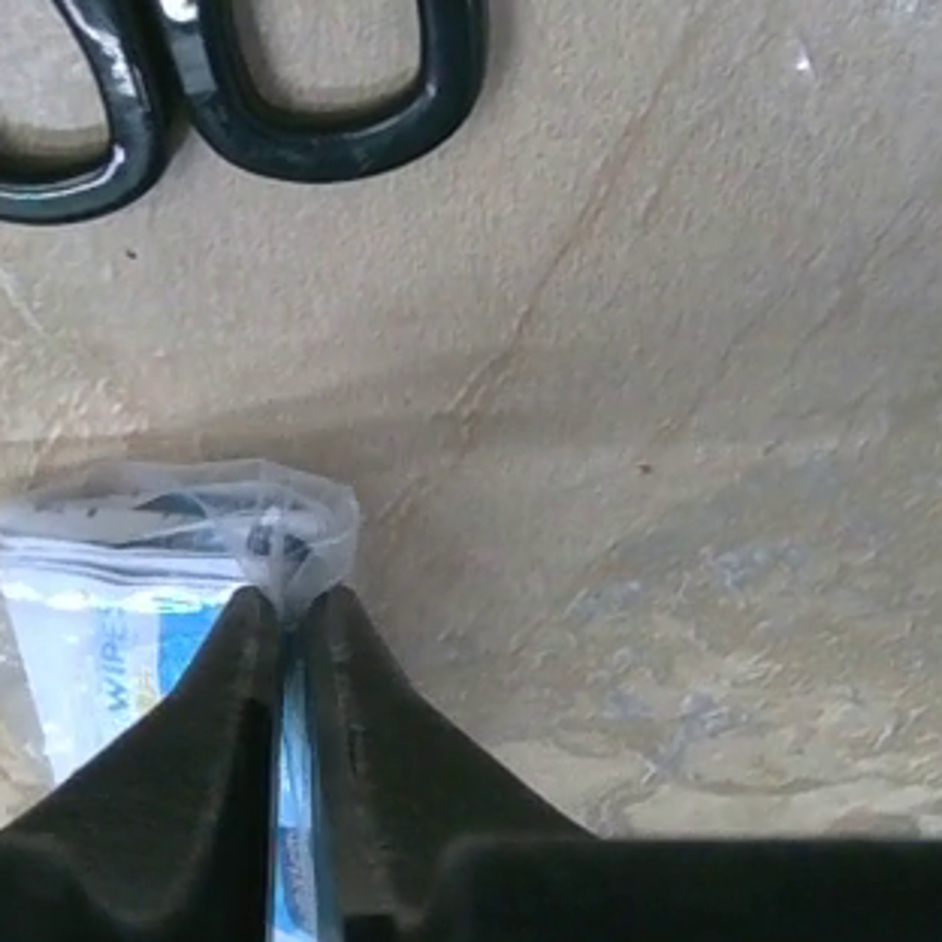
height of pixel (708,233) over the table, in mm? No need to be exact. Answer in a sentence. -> It's 0 millimetres up.
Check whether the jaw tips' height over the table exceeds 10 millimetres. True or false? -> true
